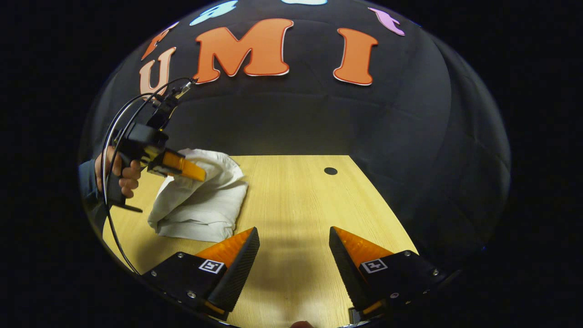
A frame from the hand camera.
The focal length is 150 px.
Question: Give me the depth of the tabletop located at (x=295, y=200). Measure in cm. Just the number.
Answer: 41.8

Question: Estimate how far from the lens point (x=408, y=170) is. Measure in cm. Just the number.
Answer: 56.4

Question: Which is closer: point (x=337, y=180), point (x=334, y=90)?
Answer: point (x=334, y=90)

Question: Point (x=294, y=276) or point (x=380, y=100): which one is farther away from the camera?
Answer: point (x=380, y=100)

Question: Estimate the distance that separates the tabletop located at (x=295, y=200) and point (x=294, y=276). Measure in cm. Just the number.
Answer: 24.6

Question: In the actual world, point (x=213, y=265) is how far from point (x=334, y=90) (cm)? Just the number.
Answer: 56.6

